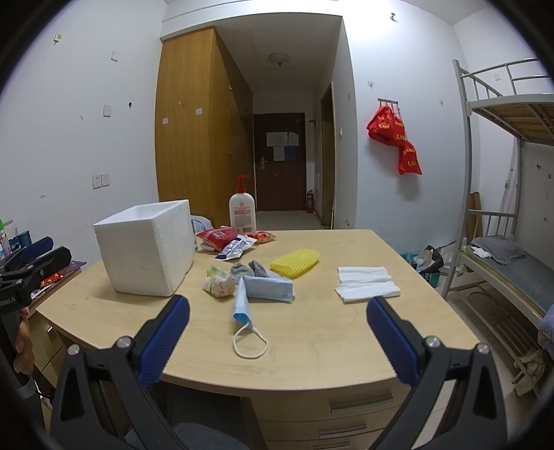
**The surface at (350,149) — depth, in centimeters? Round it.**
approx. 177 cm

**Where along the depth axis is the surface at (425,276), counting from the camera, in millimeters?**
approx. 1479 mm

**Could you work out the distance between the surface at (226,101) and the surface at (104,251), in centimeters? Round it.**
approx. 236 cm

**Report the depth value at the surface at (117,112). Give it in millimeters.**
approx. 1076 mm

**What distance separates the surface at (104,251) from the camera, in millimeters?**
approx. 332 mm

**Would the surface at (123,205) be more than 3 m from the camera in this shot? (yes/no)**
no

